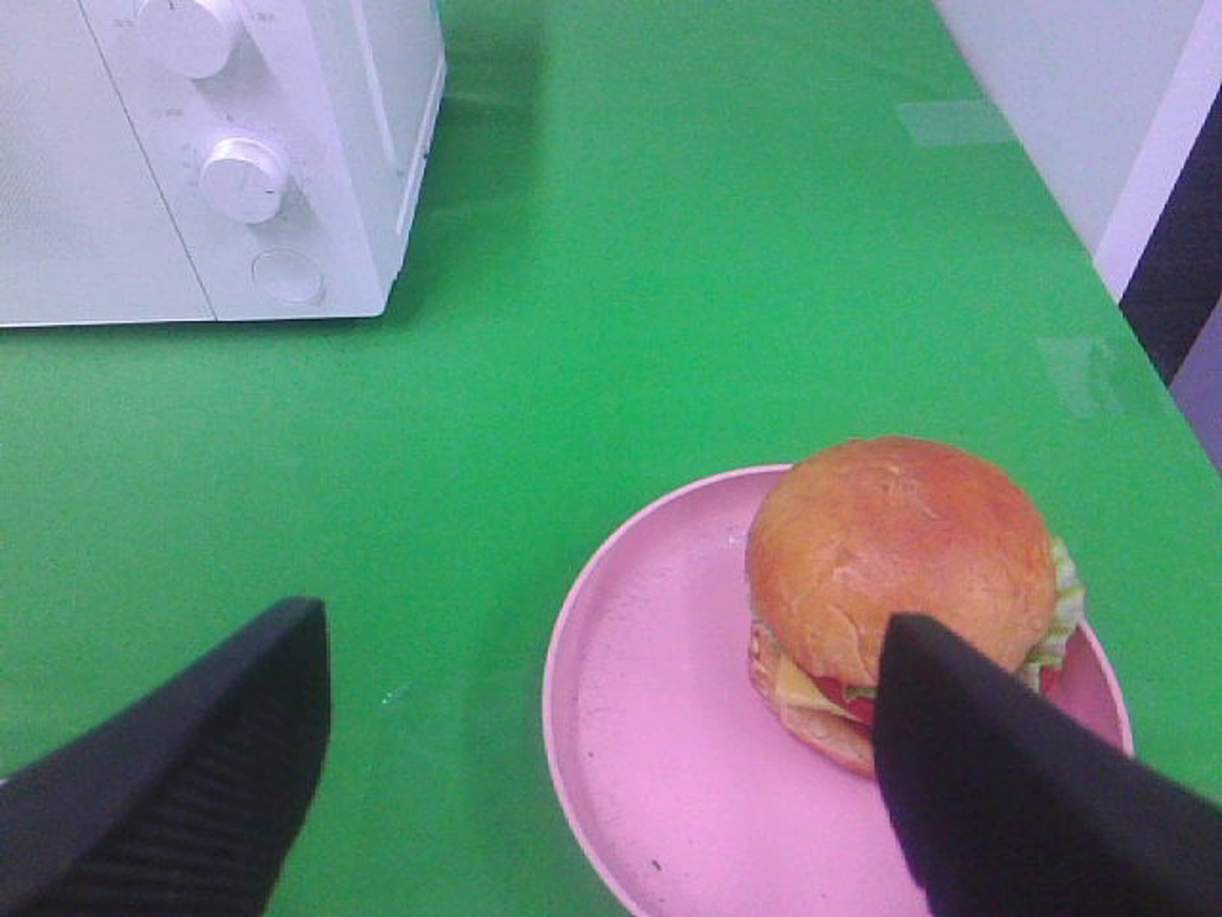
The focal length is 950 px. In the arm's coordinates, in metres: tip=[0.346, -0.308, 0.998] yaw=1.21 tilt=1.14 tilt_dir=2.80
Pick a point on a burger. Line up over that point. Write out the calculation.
Burger: at (898, 575)
Spot straight below the gripper: below the image
Offset right in the image ≈ 0.088 m
Offset up in the image ≈ 0.115 m
Image right, in the arm's axes = (cos(yaw), sin(yaw)) = (cos(1.21), sin(1.21)) = (0.353, 0.936)
Image up, in the arm's axes = (-sin(yaw), cos(yaw)) = (-0.936, 0.353)
Move = offset right × image right + offset up × image up = 0.088 × (0.353, 0.936) + 0.115 × (-0.936, 0.353) = (-0.077, 0.123) m
Goal = tip + move = (0.346, -0.308) + (-0.077, 0.123) = (0.269, -0.185) m
Length of the move = √((-0.077)² + 0.123²) = 0.145 m
Lined up before moving (within 0.02 m)? 0.145 ≥ 0.02, so no
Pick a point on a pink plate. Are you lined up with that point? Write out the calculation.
Pink plate: at (650, 726)
Spot straight below the gripper: below the image
Offset right in the image ≈ 0.010 m
Offset up in the image ≈ 0.112 m
Image right, in the arm's axes = (cos(yaw), sin(yaw)) = (cos(1.21), sin(1.21)) = (0.353, 0.936)
Image up, in the arm's axes = (-sin(yaw), cos(yaw)) = (-0.936, 0.353)
Move = offset right × image right + offset up × image up = 0.010 × (0.353, 0.936) + 0.112 × (-0.936, 0.353) = (-0.101, 0.049) m
Goal = tip + move = (0.346, -0.308) + (-0.101, 0.049) = (0.245, -0.259) m
Length of the move = √((-0.101)² + 0.049²) = 0.112 m
Lined up (within 0.02 m)? 0.112 ≥ 0.02, so no
